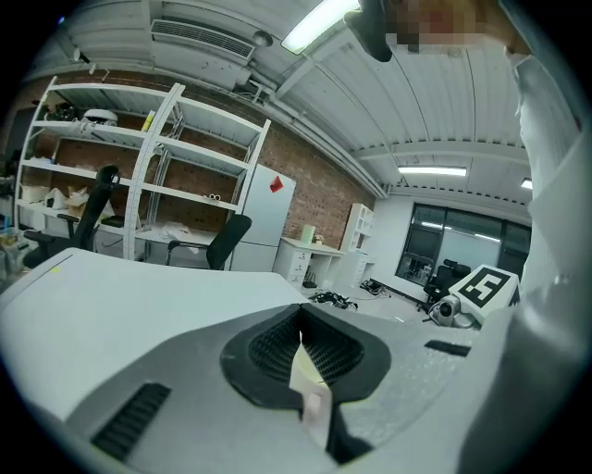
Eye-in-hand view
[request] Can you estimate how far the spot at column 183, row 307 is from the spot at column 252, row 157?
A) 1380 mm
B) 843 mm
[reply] A) 1380 mm
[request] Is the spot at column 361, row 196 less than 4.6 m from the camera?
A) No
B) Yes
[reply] B) Yes
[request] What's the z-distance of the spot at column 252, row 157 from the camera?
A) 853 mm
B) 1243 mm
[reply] B) 1243 mm
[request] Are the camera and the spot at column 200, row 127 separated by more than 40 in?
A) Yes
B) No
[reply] A) Yes
